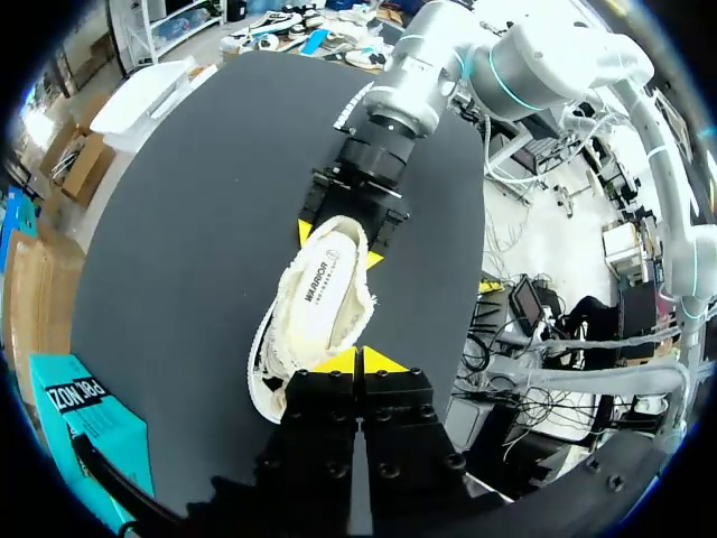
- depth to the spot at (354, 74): 43.6 cm.
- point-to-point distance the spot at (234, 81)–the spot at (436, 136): 47.3 cm.
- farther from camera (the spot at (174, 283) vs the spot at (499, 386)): The spot at (499, 386).
